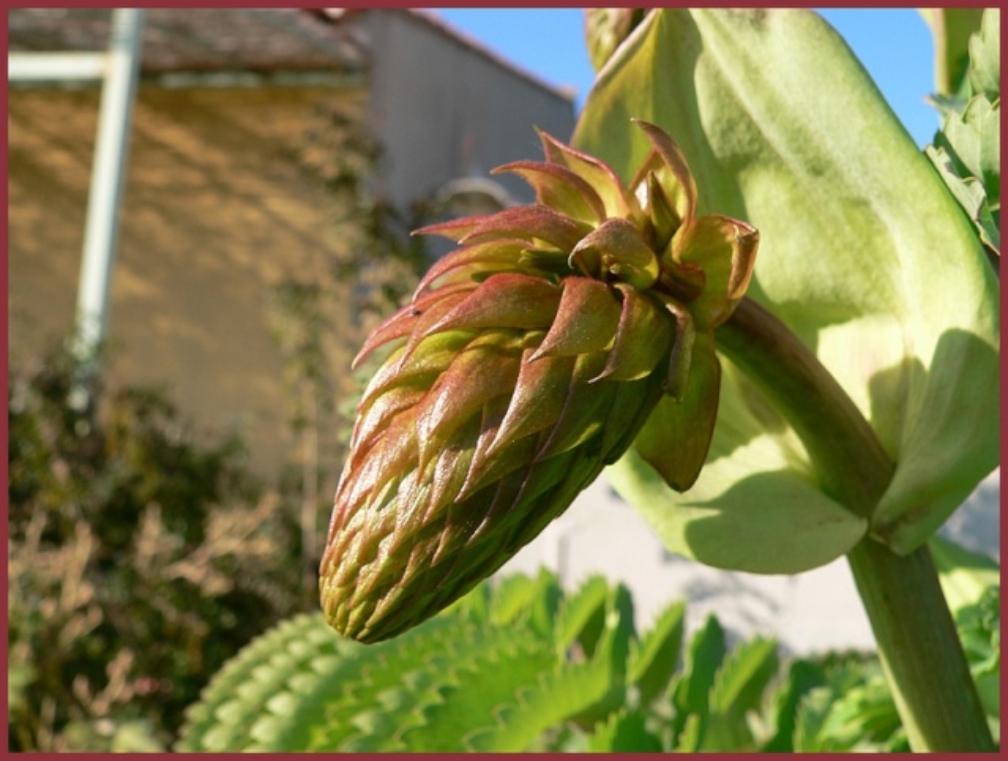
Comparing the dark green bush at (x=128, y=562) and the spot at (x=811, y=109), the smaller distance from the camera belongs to the spot at (x=811, y=109).
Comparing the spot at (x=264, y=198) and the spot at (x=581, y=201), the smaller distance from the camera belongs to the spot at (x=581, y=201).
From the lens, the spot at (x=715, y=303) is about 7.2 feet away.
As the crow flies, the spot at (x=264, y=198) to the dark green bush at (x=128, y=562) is 7.8 feet.
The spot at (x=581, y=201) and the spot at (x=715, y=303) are 0.7 feet apart.
